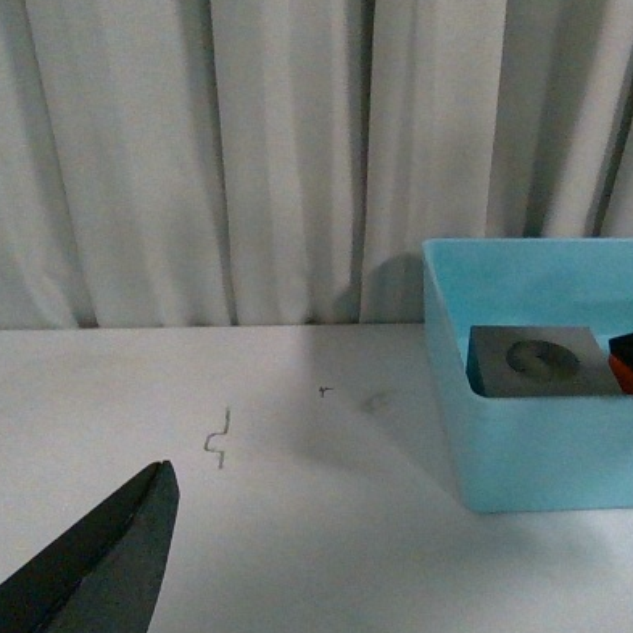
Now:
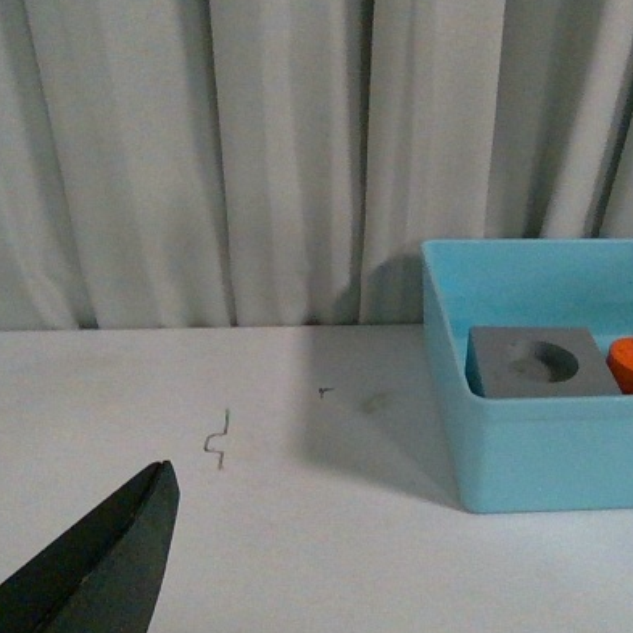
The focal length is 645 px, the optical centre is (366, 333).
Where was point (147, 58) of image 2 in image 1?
[148, 57]
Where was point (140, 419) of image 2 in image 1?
[141, 419]
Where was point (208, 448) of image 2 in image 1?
[209, 448]
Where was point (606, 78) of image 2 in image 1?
[607, 77]
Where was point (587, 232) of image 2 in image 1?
[588, 231]
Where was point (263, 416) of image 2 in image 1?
[263, 416]
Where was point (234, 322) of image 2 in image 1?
[234, 322]
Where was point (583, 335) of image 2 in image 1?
[585, 334]
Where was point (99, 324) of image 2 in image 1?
[99, 323]
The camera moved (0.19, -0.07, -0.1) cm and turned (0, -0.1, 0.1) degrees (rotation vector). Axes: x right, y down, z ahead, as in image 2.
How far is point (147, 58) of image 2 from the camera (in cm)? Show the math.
Same point in image 1: (148, 57)
Lens distortion: small
Without the rotation = (148, 57) rotated by (0, 0.1, -0.1) degrees = (149, 58)
Parallax in x = 149 - 147 = 2 px, too small to triangulate
Depth by eye ~ 48.2 cm
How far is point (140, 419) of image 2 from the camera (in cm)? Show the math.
Same point in image 1: (141, 419)
Lens distortion: small
Without the rotation = (141, 419) rotated by (0, 0.1, -0.1) degrees = (142, 419)
Parallax in x = 142 - 140 = 2 px, too small to triangulate
Depth by eye ~ 51.8 cm
